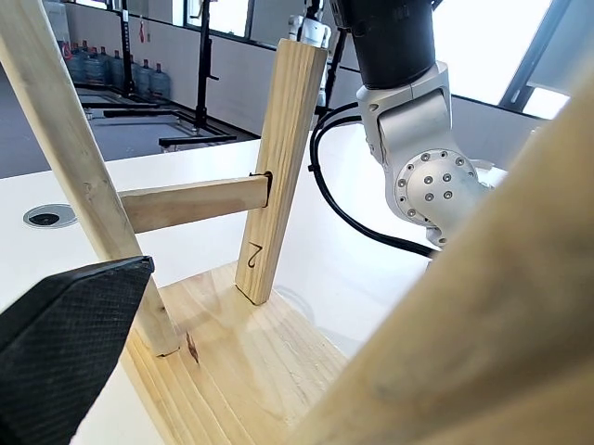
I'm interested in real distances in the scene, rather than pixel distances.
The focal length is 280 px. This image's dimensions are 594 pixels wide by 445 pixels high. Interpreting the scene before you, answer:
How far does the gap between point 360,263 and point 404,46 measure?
0.935 feet

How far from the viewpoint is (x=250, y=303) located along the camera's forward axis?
28.9 cm

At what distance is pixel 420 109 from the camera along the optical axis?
20.5 cm

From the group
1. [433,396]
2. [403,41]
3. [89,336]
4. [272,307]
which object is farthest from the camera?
[272,307]

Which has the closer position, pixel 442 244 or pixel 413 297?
pixel 413 297

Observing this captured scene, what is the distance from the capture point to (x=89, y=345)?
0.219ft

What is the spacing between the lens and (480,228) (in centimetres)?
8.6

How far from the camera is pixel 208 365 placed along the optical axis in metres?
0.224

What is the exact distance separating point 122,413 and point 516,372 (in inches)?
9.09

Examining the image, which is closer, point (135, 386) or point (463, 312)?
point (463, 312)

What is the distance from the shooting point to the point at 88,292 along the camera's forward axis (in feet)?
0.218

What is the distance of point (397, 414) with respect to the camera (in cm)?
10.1

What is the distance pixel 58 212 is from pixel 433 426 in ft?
1.451

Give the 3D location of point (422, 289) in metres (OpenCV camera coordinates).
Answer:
(0.042, 0.016, 0.095)

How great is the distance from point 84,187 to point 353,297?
0.294 meters

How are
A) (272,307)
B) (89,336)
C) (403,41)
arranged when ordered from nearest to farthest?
(89,336) < (403,41) < (272,307)

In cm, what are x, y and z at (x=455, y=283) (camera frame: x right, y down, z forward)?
(4.8, 1.2, 8.5)

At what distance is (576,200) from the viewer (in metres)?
0.074

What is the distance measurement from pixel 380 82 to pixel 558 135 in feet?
0.486

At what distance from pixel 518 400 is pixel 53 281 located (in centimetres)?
13.2

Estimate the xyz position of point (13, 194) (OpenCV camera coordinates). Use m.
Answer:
(-0.370, -0.064, 0.364)

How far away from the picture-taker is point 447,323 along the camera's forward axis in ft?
0.284

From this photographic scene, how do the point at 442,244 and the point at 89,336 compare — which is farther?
the point at 442,244
